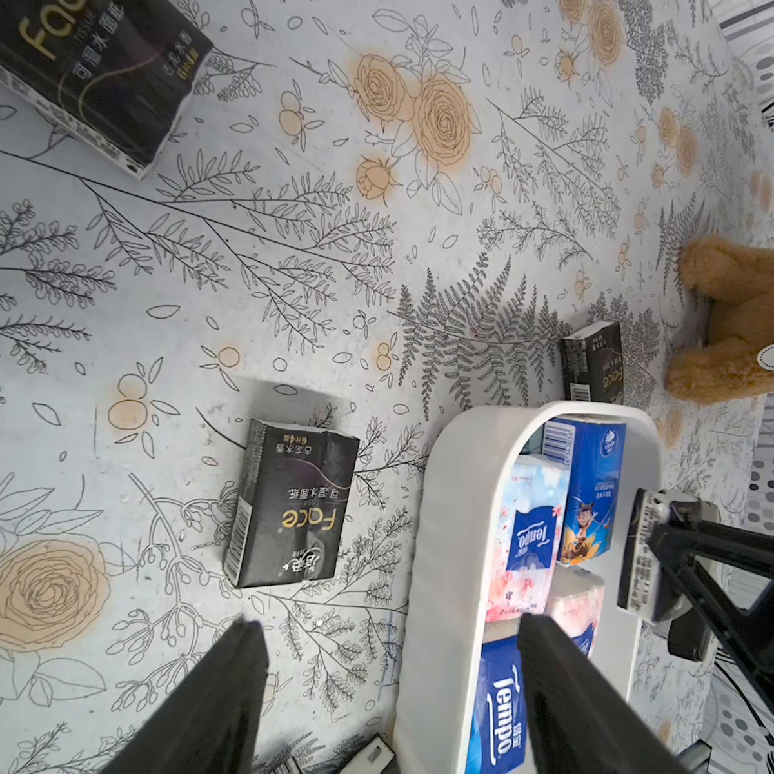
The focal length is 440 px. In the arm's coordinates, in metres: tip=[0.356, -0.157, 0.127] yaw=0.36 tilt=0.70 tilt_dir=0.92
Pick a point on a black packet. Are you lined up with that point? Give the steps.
Black packet: at (297, 460)
Where the gripper would land if it went straight down: (235, 494)
Error right in the image ≈ 0.023 m
Error up in the image ≈ 0.013 m
Image right, in the arm's axes = (cos(yaw), sin(yaw)) = (cos(0.36), sin(0.36)) = (0.936, 0.352)
Image up, in the arm's axes = (-sin(yaw), cos(yaw)) = (-0.352, 0.936)
Move = error right * image right + error up * image up = 0.023 * (0.936, 0.352) + 0.013 * (-0.352, 0.936) = (0.017, 0.020) m
Target = tip + move = (0.356, -0.157) + (0.017, 0.020) = (0.373, -0.137) m
Distance to move = sqrt(0.017^2 + 0.020^2) = 0.026 m
Lined up (within 0.02 m)? 0.026 >= 0.02, so no
